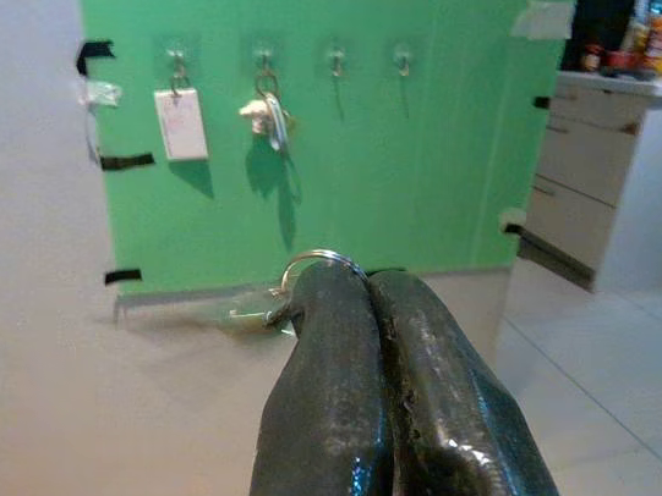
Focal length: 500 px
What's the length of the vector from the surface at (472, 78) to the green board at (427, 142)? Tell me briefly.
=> The distance is about 9.4 cm.
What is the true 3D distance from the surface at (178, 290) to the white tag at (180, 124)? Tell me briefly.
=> About 21.4 cm apart.
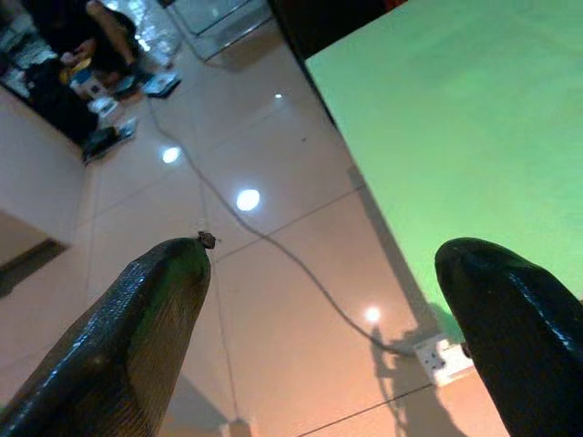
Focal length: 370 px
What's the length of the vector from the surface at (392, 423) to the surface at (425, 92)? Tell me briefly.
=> The distance is about 63.0 cm.
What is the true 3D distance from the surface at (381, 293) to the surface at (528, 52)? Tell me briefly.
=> About 58.5 cm apart.
